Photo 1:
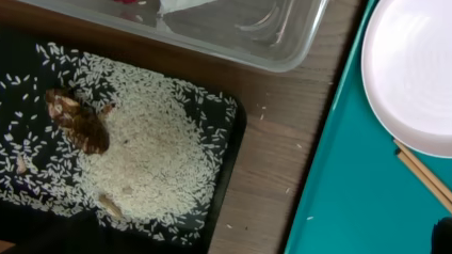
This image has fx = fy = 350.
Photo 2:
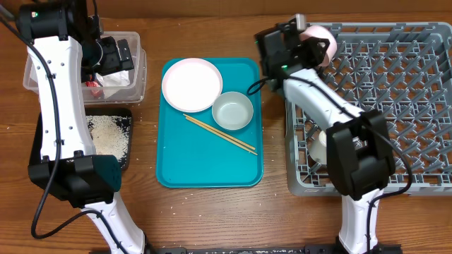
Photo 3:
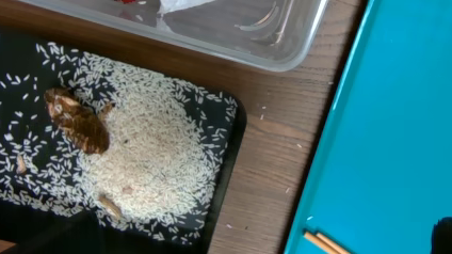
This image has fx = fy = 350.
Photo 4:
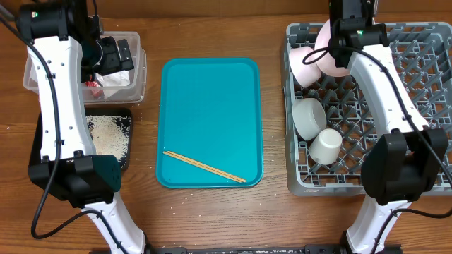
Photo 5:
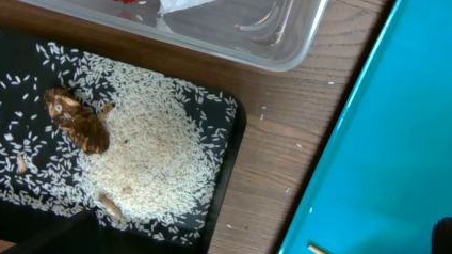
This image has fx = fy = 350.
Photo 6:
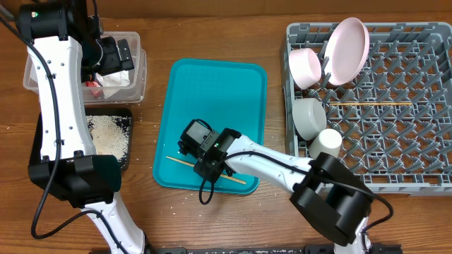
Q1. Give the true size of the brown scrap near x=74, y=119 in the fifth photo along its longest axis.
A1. The span of the brown scrap near x=74, y=119 in the fifth photo along its longest direction is 7.3 centimetres.

